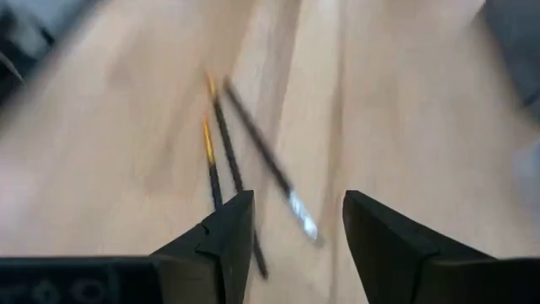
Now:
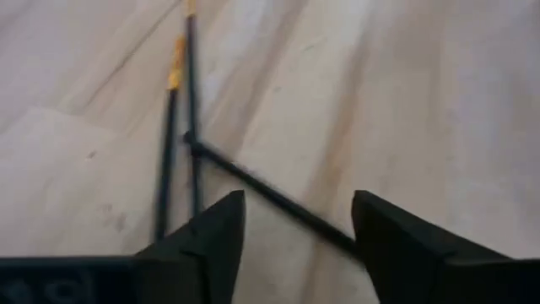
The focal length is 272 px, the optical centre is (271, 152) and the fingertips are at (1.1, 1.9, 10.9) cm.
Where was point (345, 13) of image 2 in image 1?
[322, 63]
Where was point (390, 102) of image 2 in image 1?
[367, 133]
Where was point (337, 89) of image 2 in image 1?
[327, 130]
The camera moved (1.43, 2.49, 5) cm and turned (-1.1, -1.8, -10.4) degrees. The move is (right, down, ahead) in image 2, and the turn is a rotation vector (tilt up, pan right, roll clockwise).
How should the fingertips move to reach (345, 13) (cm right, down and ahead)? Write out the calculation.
In image 1: (322, 63)
Lens distortion: small
Corrected for the turn = (322, 63) rotated by (1.1, 1.8, 10.4) degrees = (347, 68)
Disparity in y = 68 - 13 = 55 px
Pixels from centre = 68 - 152 = -84 px
Depth = (focal length · move down - pixels from centre · move ahead) / disparity = (272 · 2.49 - (-84) · 5) / 55 = (677.28 - (-420)) / 55 = 1097.28 / 55 = 20.0 cm
Right of the camera ≈ 5.5 cm
Down from the camera ≈ -10.4 cm
Offset = (right, down, depth) - fingertips = (5.5, -10.4, 20.0) - (1.1, 1.9, 10.9) = (4.4, -12.3, 9.1) cm
Between the fingers? no
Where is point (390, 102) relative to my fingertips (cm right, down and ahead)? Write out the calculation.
In image 1: (367, 133)
Lens distortion: small
Corrected for the turn = (367, 133) rotated by (1.1, 1.8, 10.4) degrees = (379, 146)
Disparity in y = 146 - 102 = 44 px
Pixels from centre = 146 - 152 = -6 px
Depth = (focal length · move down - pixels from centre · move ahead) / disparity = (272 · 2.49 - (-6) · 5) / 44 = (677.28 - (-30)) / 44 = 707.28 / 44 = 16.1 cm
Right of the camera = (x - centre x) · depth / focal length = (390 - 271) · 16.1 / 272 = 7.0 cm
Down from the camera = (y - centre y) · depth / focal length = (102 - 152) · 16.1 / 272 = -3.0 cm
Offset = (right, down, depth) - fingertips = (7.0, -3.0, 16.1) - (1.1, 1.9, 10.9) = (5.9, -4.9, 5.2) cm
Between the fingers? no
